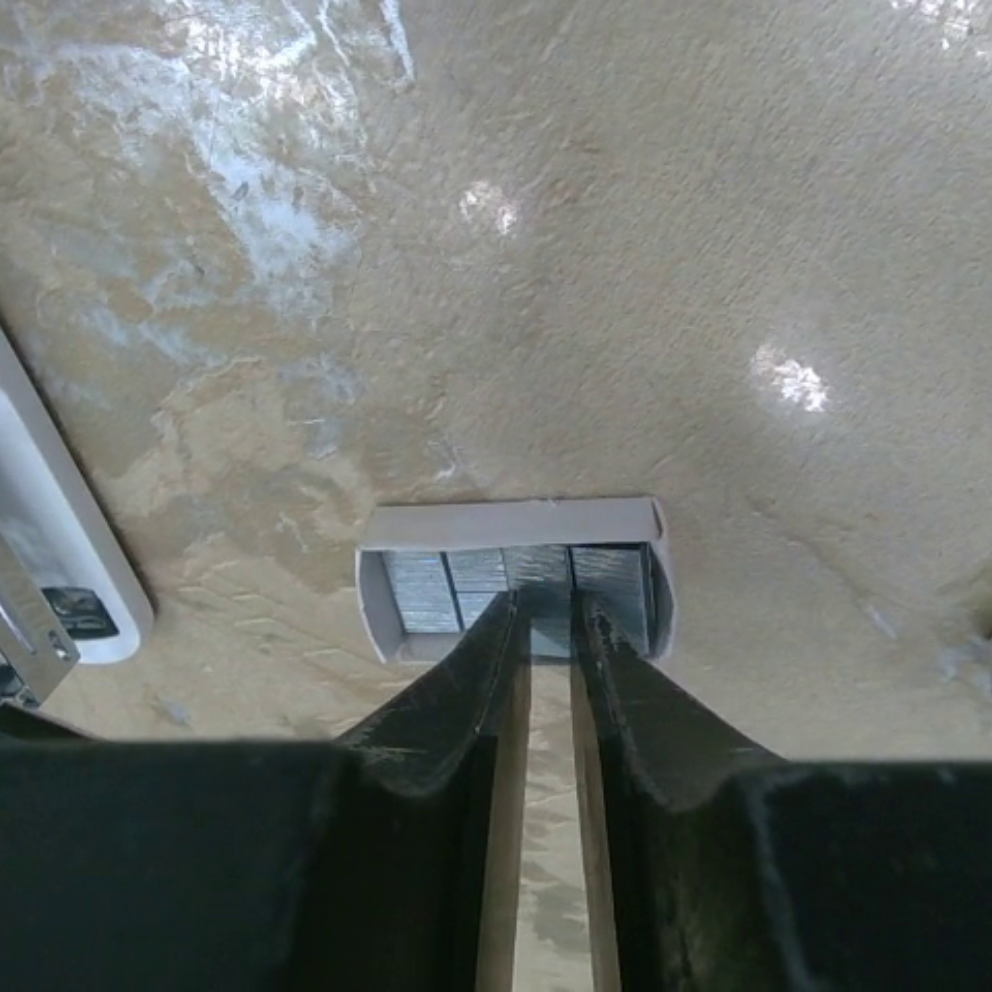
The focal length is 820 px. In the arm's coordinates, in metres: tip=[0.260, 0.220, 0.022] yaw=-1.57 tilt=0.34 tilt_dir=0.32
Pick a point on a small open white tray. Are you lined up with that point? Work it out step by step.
Small open white tray: at (513, 530)
Spot straight below the gripper: (552, 585)
Error right in the image ≈ -0.007 m
Error up in the image ≈ 0.012 m
Image right, in the arm's axes = (cos(yaw), sin(yaw)) = (cos(-1.57), sin(-1.57)) = (0.001, -1.000)
Image up, in the arm's axes = (-sin(yaw), cos(yaw)) = (1.000, 0.001)
Move = error right × image right + error up × image up = -0.007 × (0.001, -1.000) + 0.012 × (1.000, 0.001) = (0.012, 0.007) m
New position = tip + move = (0.260, 0.220) + (0.012, 0.007) = (0.272, 0.227) m
Length of the move = √(0.012² + 0.007²) = 0.014 m
Lined up (within 0.02 m)? 0.014 < 0.02, so yes
